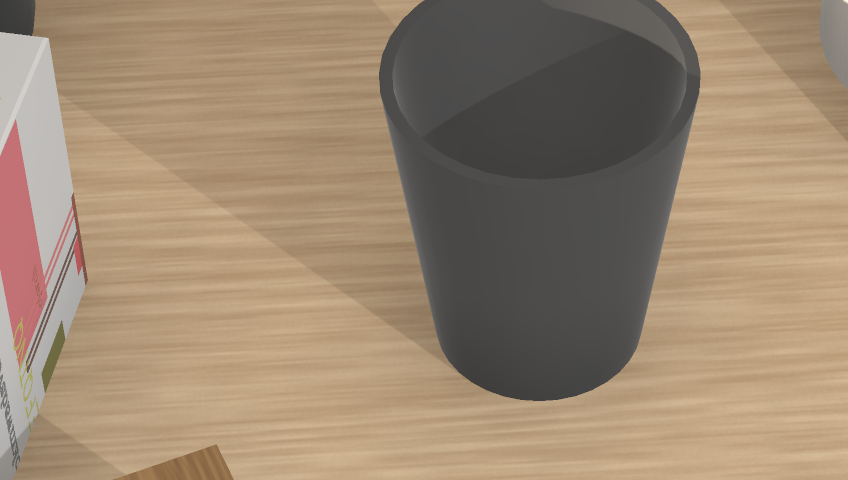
### Let me know the depth of the cup located at (539, 111). (in mm) Format: JSON
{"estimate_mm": 702}

### What's the depth to pixel (579, 339) (mm)? Format: JSON
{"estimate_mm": 680}

### Please compute the straight-line distance between the cup located at (539, 111) and pixel (491, 327). (in mm) Format: JSON
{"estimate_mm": 57}

### From the camera, how far is pixel (241, 401) (mm)? Format: JSON
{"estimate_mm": 701}

